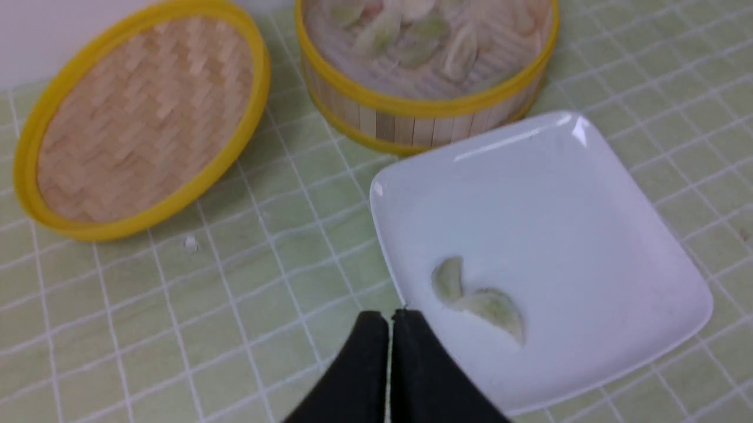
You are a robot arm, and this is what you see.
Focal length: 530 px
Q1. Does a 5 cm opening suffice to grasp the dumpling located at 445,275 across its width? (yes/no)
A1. yes

